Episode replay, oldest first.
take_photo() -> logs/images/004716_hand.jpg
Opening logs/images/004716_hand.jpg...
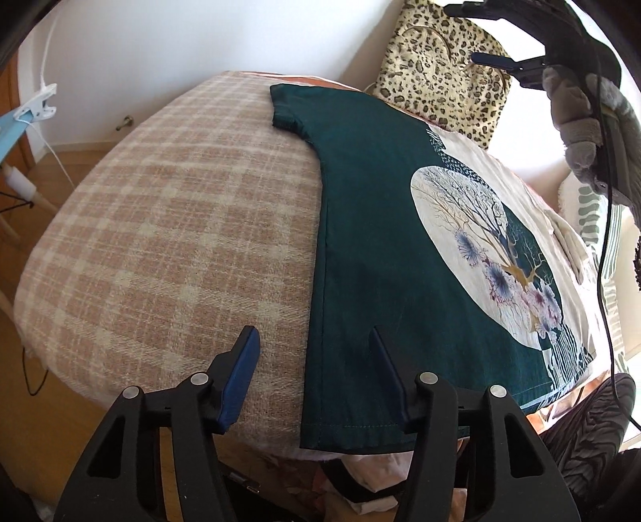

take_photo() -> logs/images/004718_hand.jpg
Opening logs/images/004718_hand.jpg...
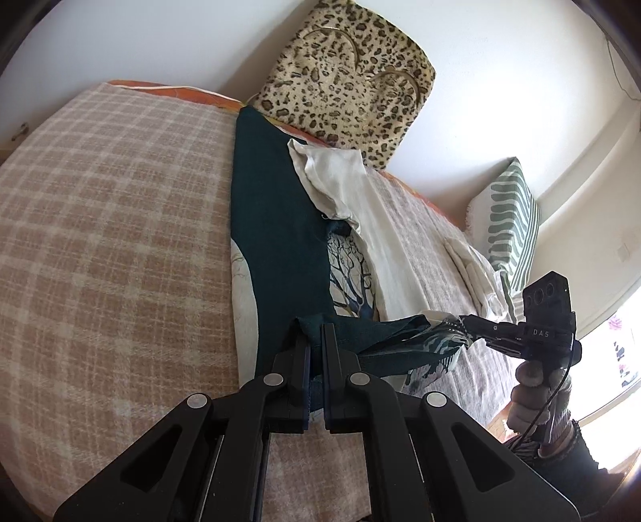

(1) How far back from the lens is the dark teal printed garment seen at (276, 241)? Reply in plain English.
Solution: Roughly 235 mm from the viewpoint.
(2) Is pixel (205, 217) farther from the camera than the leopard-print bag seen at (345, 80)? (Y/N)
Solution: N
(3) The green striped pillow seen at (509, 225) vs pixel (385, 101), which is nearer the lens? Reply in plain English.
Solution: The closer one is pixel (385, 101).
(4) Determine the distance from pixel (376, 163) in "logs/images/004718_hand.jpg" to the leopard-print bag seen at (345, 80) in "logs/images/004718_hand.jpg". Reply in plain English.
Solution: Roughly 224 mm.
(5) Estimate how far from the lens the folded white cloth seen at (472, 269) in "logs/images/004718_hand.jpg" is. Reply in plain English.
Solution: The camera is 485 mm from the folded white cloth seen at (472, 269) in "logs/images/004718_hand.jpg".
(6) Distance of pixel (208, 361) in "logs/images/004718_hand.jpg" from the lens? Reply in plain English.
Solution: Its depth is about 146 mm.
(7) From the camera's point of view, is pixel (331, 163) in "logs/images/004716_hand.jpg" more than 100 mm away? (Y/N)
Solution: Y
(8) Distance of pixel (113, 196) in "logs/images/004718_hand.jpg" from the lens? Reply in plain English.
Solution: That's 166 mm.
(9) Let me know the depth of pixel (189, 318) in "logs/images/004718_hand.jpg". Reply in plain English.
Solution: Its depth is about 155 mm.
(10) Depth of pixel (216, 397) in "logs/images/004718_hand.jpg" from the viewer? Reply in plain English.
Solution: Estimated at 134 mm.
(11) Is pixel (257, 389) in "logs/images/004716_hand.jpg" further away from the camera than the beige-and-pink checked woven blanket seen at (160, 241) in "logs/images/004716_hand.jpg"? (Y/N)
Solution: N
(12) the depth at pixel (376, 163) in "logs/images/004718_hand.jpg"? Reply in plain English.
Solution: 569 mm from the camera.
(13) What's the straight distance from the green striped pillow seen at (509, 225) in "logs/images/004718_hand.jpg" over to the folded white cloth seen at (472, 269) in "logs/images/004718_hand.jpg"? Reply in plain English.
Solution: About 504 mm apart.
